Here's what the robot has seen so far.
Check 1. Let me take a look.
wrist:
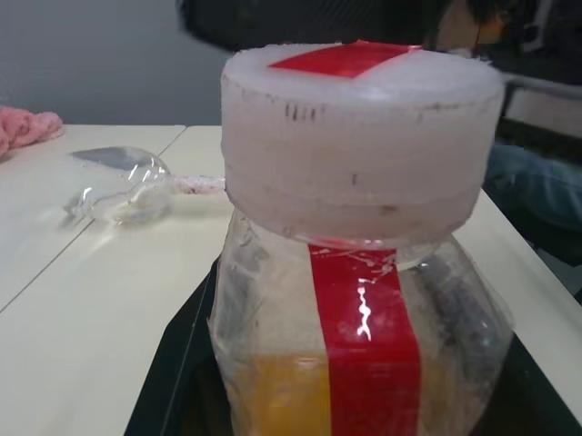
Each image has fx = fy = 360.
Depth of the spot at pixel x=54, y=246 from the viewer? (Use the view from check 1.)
around 31.0 cm

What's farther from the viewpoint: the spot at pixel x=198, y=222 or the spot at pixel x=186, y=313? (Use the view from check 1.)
the spot at pixel x=198, y=222

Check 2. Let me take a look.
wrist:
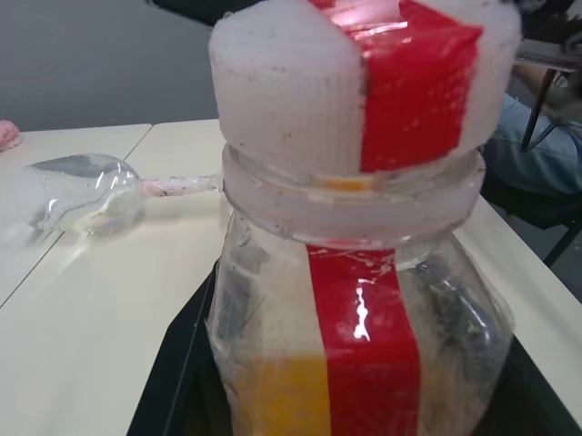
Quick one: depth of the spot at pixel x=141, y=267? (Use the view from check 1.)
around 28.5 cm

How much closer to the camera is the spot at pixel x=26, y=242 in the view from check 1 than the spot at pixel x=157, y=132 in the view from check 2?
23.9 cm

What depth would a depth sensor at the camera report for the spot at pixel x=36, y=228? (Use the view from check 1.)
around 33.5 cm

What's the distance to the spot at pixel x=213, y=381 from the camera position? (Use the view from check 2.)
around 6.2 cm

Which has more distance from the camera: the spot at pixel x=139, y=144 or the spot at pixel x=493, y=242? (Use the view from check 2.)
the spot at pixel x=139, y=144

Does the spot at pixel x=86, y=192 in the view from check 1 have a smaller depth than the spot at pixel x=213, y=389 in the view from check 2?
no

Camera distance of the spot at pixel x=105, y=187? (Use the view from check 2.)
around 30.3 cm

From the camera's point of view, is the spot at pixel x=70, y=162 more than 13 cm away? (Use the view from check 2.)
yes

